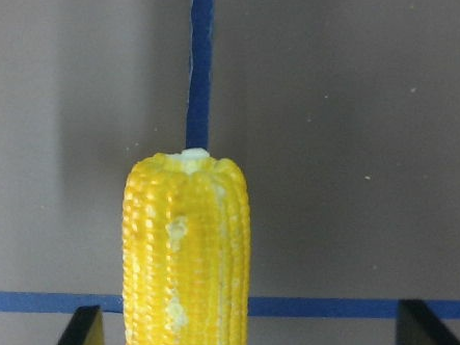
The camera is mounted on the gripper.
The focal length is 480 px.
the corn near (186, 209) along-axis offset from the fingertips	0.014 m
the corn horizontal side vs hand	left
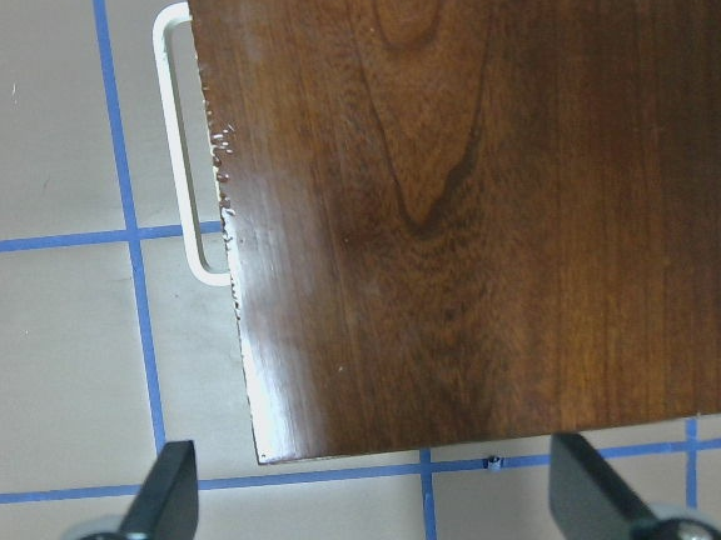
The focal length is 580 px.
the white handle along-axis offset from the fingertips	0.193 m
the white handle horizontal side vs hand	left
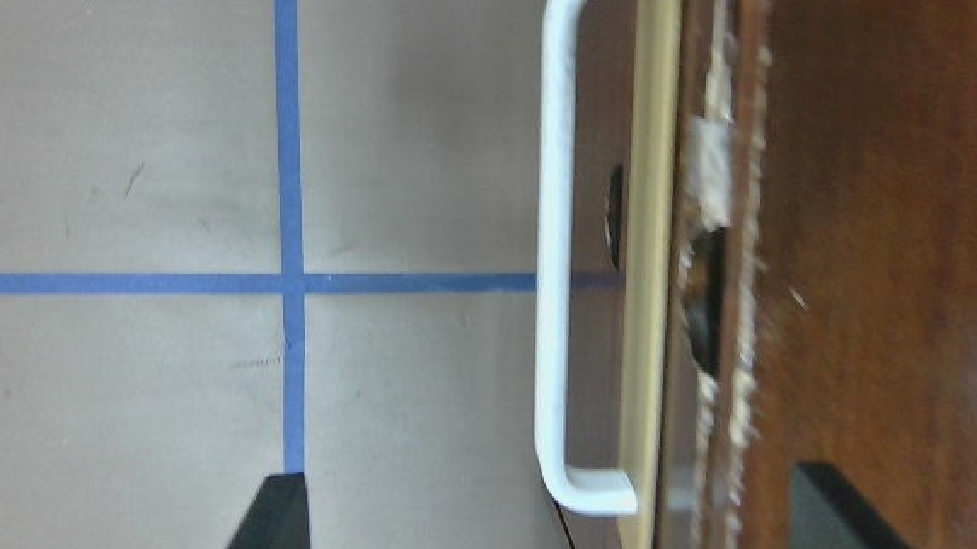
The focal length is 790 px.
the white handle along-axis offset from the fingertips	0.075 m
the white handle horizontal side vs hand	right
